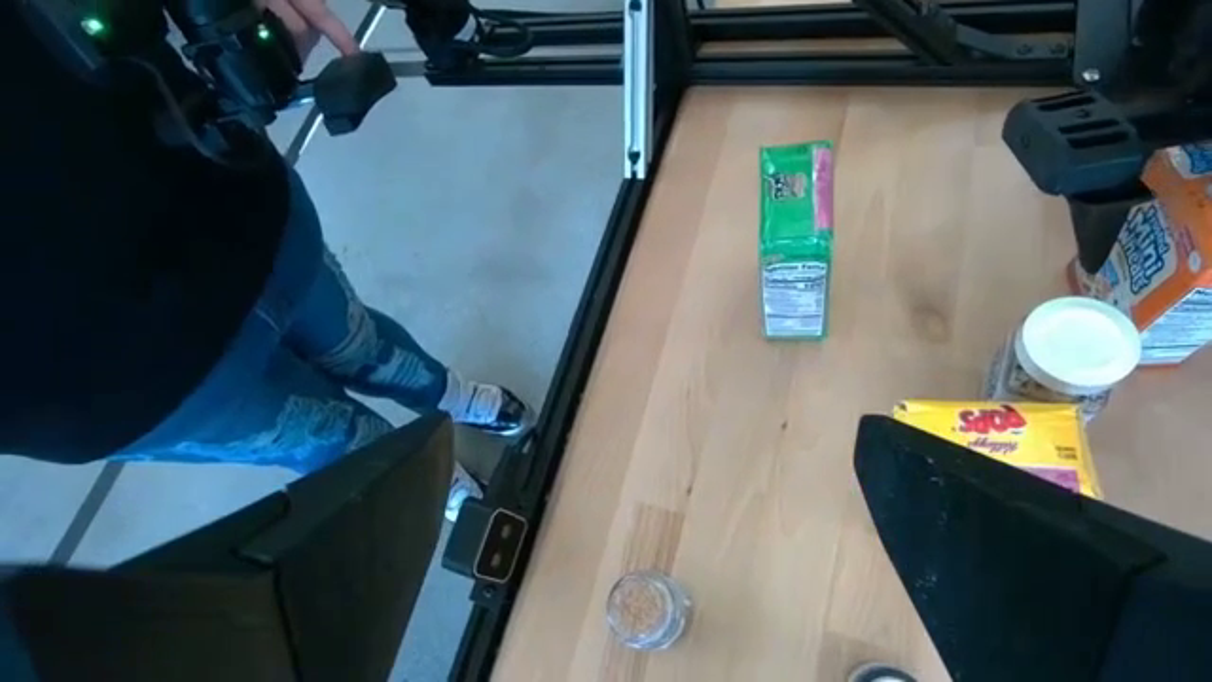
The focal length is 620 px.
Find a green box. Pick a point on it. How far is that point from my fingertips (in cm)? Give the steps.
Where the fingertips would meet: at (662, 442), depth ≈ 10.9 cm
Green box: at (798, 163), depth ≈ 34.2 cm
Ahead = object depth - fingertip depth = 34.2 - 10.9 = 23.3 cm
Right of the fingertips ≈ 9.8 cm
Down from the fingertips ≈ -11.5 cm
Distance = √(ahead² + right² + down²) = √(23.3² + 9.8² + (-11.5)²) = 27.8 cm
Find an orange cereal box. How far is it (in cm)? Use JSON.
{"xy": [1029, 434], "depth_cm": 25.1}
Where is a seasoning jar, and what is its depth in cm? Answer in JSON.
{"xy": [1067, 357], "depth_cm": 27.5}
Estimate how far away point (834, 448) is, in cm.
39.2
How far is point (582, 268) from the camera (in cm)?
156.0
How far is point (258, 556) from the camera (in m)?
0.060
